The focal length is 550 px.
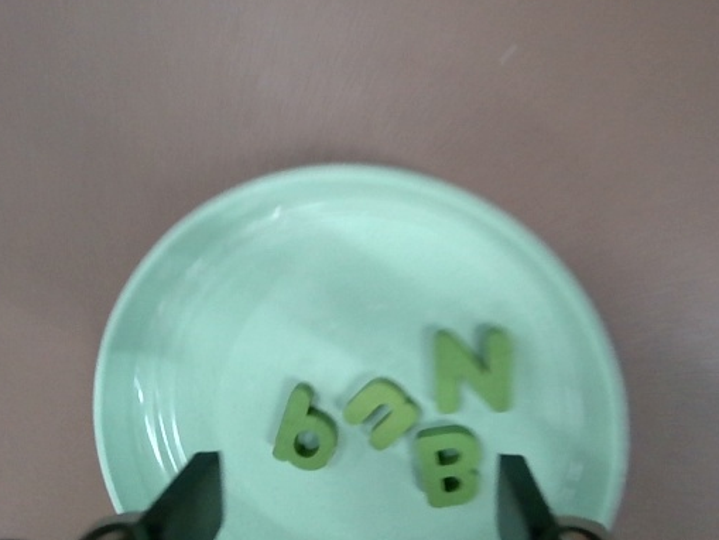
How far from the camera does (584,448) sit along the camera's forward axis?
201 millimetres

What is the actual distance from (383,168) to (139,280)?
0.101 meters

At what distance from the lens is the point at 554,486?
20.9 centimetres

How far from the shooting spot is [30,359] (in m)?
0.248

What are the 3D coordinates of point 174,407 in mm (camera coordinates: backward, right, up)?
(-231, -77, -57)

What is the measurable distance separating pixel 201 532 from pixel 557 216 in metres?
0.161

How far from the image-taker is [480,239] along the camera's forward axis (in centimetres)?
19.9

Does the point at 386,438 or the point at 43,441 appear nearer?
the point at 386,438

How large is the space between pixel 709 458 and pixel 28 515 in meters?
0.302

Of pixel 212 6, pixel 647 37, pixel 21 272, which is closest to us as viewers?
pixel 647 37

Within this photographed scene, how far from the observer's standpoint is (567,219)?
0.207 m

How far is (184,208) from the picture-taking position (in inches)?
9.00

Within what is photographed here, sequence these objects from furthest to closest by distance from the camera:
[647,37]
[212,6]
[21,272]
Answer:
[21,272] → [212,6] → [647,37]

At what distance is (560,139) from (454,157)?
4.0cm

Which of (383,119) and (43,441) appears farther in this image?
(43,441)

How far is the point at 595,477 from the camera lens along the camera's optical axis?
0.197 metres

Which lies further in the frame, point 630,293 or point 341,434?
point 341,434

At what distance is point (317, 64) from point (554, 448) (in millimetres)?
176

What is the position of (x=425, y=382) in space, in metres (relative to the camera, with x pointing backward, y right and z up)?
(-0.219, 0.027, -0.045)

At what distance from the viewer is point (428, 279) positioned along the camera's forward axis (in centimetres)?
21.2

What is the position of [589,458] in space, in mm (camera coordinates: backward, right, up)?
(-199, 87, -71)

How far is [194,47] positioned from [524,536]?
204mm

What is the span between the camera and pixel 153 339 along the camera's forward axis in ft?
0.726
